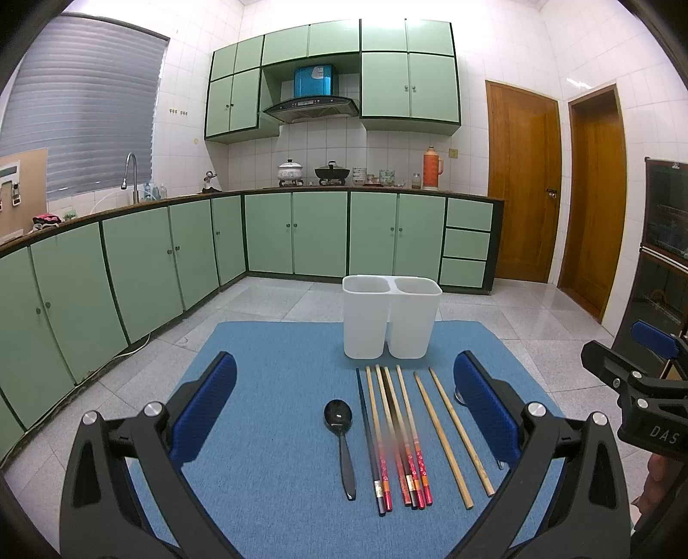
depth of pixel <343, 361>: 0.4 m.
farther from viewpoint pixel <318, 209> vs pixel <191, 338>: Pixel <318, 209>.
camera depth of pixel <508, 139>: 2.0 m.
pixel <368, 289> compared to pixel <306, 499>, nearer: Pixel <306, 499>.
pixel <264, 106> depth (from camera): 2.0 m.
